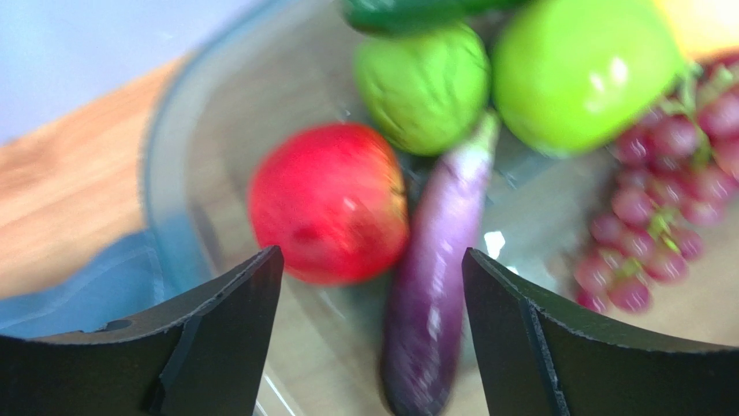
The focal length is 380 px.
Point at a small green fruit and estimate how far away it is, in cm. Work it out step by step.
Location: (423, 87)
Opposite edges: (366, 102), (489, 80)
Size in pixels = √((489 − 366)² + (102 − 80)²) = 125 px
Actual size ≈ 5.9 cm
Distance from the camera = focal length × actual size ÷ size in pixels = 380 × 5.9 ÷ 125 = 17.9 cm
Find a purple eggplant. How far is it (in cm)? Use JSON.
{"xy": [439, 268], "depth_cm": 19.1}
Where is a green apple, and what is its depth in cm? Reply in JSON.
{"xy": [581, 65], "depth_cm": 15.3}
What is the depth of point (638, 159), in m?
0.207
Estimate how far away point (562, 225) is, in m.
0.229
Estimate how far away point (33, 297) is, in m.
0.196
